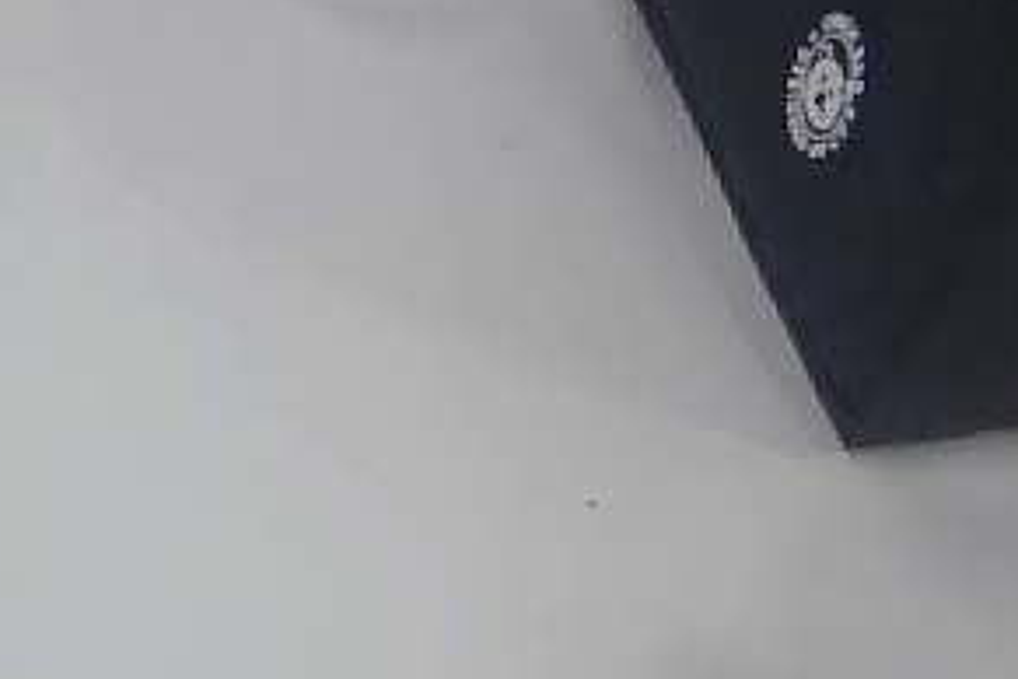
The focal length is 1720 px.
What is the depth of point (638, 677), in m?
0.410
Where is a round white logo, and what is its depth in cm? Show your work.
Pixel: (823, 85)
Opposite edges: (827, 15), (827, 155)
Size in pixels = 155 - 15 = 140 px
True size ≈ 3.4 cm
Depth = focal length · true size / size in pixels = 1720 · 3.4 / 140 = 41.8 cm
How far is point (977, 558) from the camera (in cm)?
42.5
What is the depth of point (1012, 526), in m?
0.429
